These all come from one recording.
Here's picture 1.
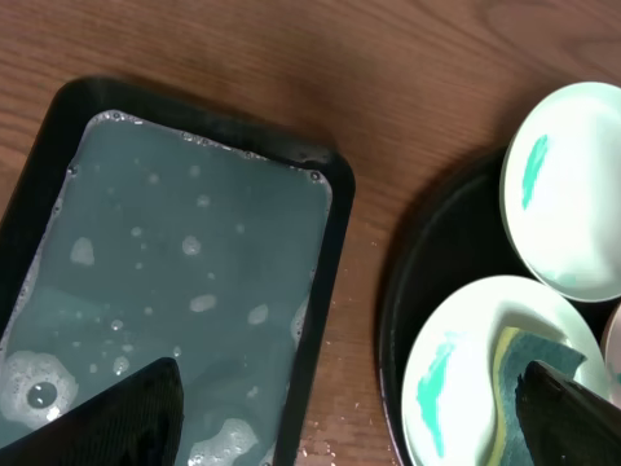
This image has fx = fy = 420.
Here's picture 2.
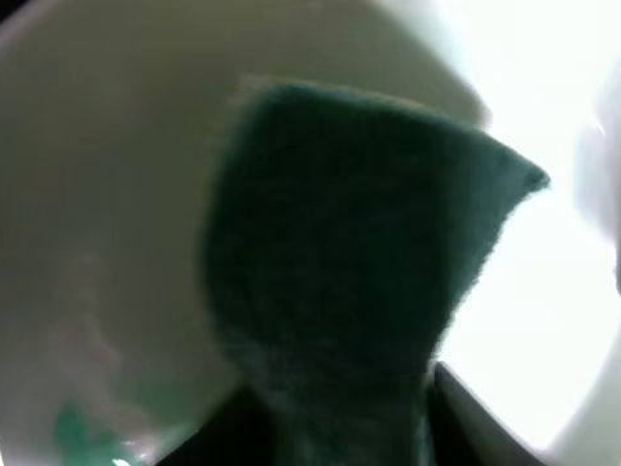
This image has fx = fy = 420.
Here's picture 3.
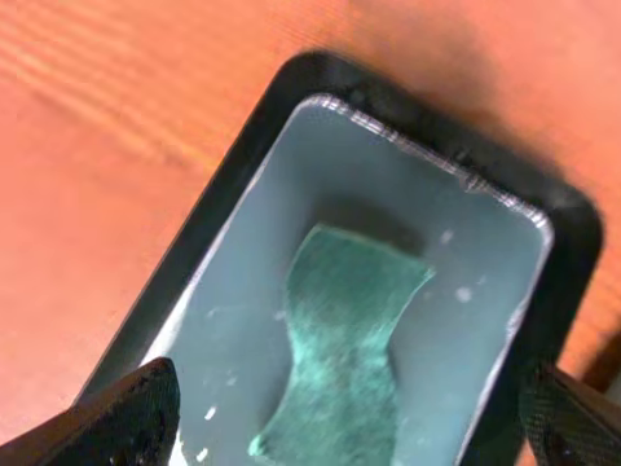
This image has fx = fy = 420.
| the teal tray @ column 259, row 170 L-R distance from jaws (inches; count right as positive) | -2 |
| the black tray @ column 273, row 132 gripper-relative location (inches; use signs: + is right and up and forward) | (-2, +1, +6) |
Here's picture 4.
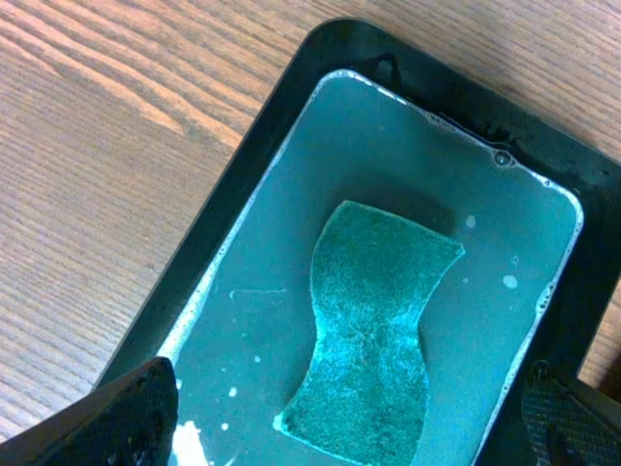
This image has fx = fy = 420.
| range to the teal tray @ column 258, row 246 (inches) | 9 |
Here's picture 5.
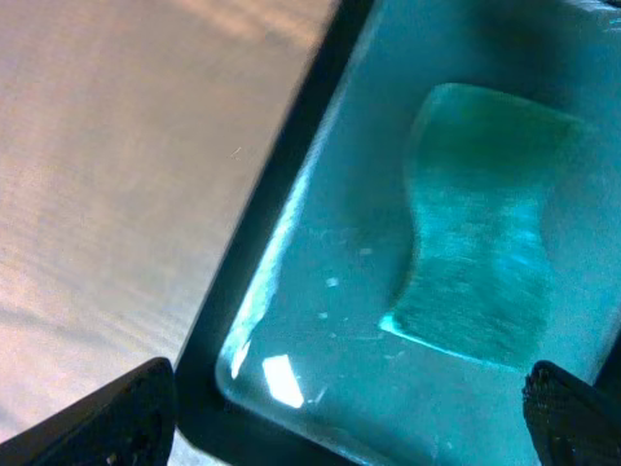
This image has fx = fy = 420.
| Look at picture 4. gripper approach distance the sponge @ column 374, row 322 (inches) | 3 |
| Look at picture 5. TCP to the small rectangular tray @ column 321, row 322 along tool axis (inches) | 4 |
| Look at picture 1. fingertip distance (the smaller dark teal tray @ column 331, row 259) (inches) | 8 |
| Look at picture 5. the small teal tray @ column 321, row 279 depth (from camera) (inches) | 8 |
